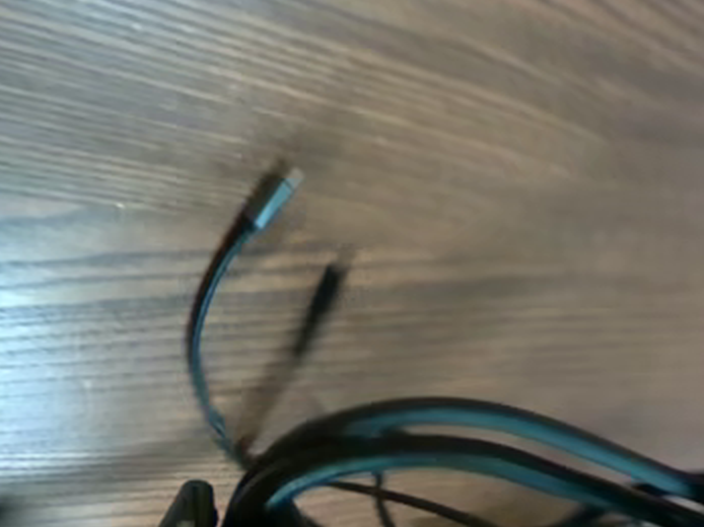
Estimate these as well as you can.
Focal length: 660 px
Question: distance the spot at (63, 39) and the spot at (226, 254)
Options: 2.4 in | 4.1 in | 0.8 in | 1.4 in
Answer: 4.1 in

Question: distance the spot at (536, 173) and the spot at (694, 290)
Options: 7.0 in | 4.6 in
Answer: 7.0 in

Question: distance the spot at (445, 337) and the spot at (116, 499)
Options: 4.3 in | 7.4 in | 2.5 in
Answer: 7.4 in

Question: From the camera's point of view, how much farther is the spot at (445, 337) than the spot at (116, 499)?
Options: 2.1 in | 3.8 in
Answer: 2.1 in

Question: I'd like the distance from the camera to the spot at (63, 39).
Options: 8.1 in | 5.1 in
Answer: 8.1 in

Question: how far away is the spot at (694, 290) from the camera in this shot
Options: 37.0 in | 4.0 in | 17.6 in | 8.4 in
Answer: 17.6 in

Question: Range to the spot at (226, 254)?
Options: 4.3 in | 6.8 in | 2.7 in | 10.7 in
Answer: 10.7 in

